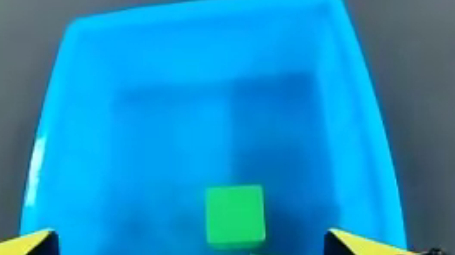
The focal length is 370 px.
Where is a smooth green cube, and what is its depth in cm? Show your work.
Pixel: (233, 211)
Edge pixels: (205, 217), (264, 217)
Span in the image = 264 - 205 = 59 px
Actual span: about 3.0 cm
Depth = focal length * actual span / span in the image = 370 * 3.0 / 59 = 18.8 cm
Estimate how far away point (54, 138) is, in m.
0.185
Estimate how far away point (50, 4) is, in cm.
34.7
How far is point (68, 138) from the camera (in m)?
0.199
